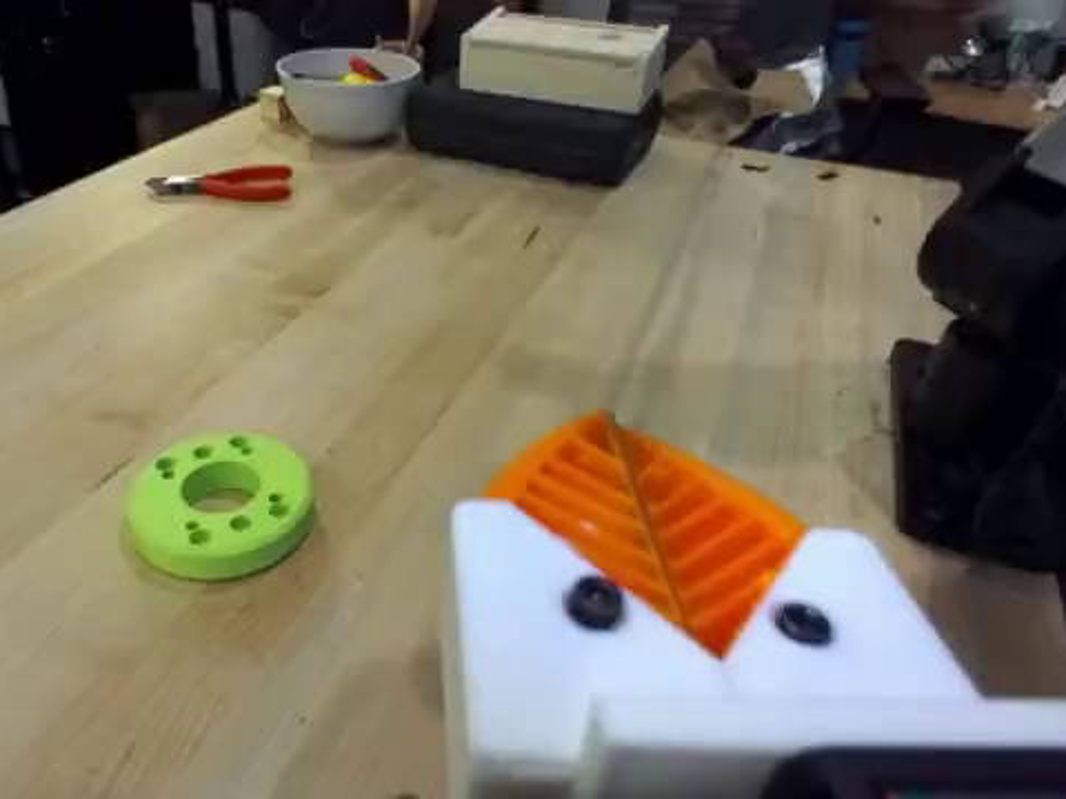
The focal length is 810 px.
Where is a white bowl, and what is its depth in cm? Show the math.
Pixel: (345, 94)
Opposite edges: (285, 95), (407, 95)
Span in the image = 407 - 285 = 122 px
Physical span ~ 12.4 cm
Depth = focal length * physical span / span in the image = 810 * 12.4 / 122 = 82.3 cm
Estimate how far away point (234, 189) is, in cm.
73.3
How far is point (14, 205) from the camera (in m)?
2.639
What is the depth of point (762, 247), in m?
0.688
